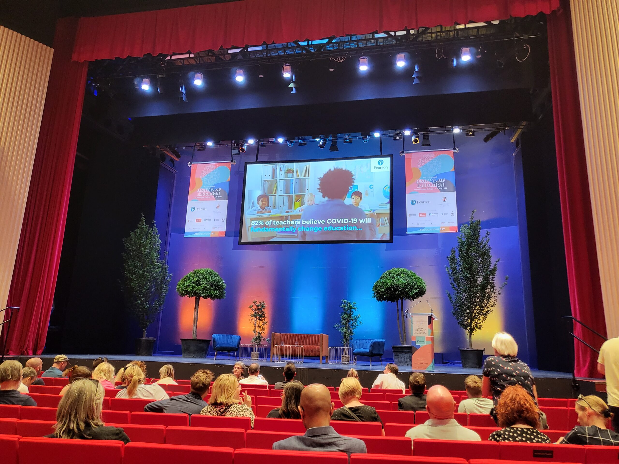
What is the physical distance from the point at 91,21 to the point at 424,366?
9.24 meters

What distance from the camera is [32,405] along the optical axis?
10.1ft

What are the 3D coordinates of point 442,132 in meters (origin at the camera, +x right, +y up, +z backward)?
(3.33, 2.50, -10.74)

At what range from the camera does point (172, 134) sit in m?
11.1

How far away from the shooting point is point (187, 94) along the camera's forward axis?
423 inches

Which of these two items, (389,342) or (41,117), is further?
(389,342)

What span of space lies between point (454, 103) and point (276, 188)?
4.88m

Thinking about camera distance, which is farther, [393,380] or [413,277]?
[413,277]

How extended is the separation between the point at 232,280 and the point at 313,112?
17.9ft

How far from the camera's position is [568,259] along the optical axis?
6.63m

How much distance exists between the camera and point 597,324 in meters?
6.16

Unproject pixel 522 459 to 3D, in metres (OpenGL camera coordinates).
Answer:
(0.95, -1.01, -1.90)

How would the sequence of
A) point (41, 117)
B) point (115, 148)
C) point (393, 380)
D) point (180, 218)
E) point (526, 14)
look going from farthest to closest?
1. point (180, 218)
2. point (115, 148)
3. point (41, 117)
4. point (526, 14)
5. point (393, 380)

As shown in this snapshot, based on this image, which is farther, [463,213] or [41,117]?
[463,213]

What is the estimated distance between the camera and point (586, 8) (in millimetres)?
6660

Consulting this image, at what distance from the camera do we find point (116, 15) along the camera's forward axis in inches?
336

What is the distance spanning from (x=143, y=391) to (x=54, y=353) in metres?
6.59

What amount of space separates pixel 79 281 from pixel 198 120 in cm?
474

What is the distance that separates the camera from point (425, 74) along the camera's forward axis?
9.45 metres

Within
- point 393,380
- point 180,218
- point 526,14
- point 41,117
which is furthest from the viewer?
point 180,218

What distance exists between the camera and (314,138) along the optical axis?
35.5ft

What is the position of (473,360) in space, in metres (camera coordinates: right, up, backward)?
(3.46, -2.71, -9.02)

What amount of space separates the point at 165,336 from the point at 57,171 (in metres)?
5.98
